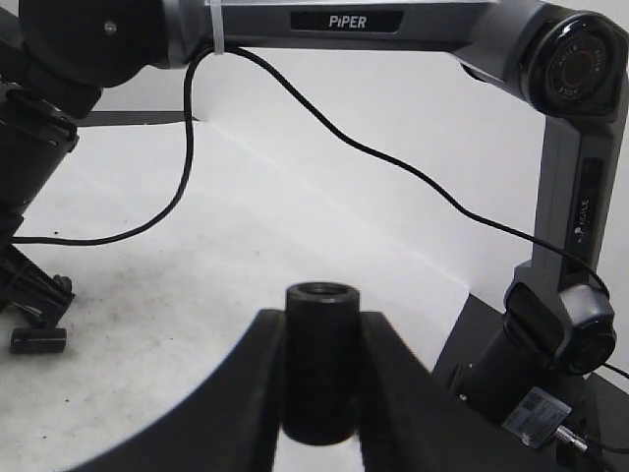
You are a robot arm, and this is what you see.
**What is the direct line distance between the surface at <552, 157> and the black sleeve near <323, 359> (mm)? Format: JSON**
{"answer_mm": 359}

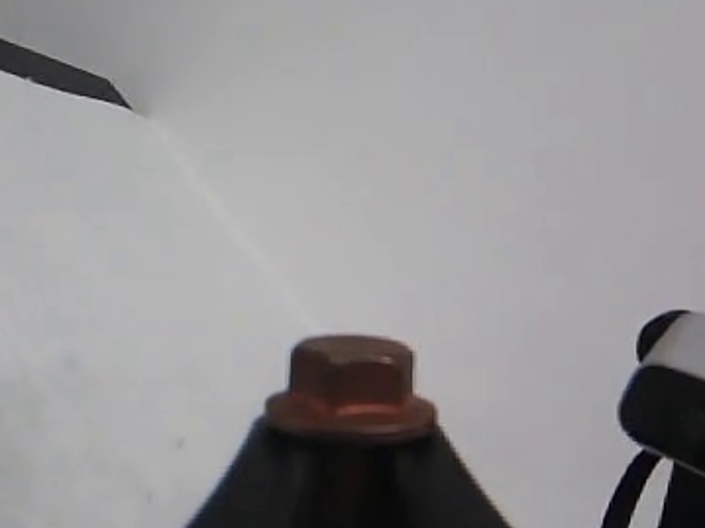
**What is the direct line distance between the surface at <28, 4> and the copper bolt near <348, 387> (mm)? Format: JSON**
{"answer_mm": 876}

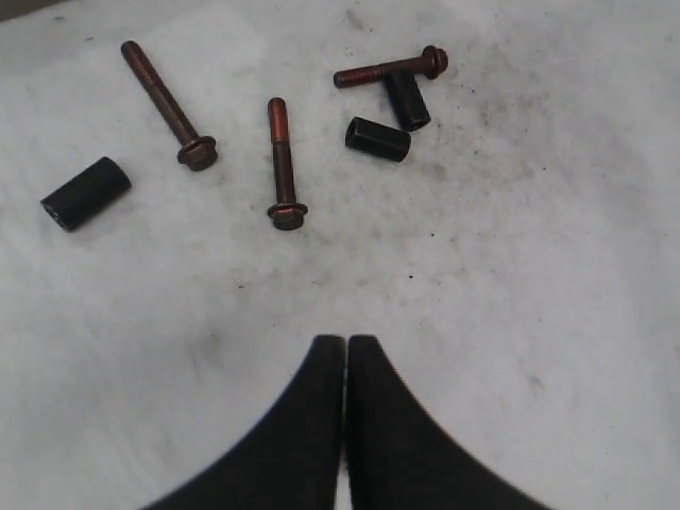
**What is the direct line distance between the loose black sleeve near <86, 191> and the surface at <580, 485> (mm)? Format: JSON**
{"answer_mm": 291}

